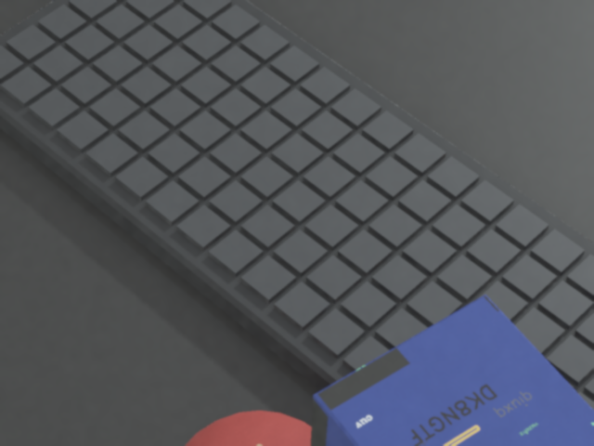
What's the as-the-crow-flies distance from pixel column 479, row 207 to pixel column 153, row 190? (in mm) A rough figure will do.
139 millimeters.
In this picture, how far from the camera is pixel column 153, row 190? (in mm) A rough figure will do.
684 millimeters.
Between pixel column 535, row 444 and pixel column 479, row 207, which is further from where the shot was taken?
Pixel column 479, row 207.
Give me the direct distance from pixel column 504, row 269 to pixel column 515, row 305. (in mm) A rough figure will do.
20 millimeters.
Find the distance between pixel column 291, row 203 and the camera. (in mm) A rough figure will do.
679 millimeters.
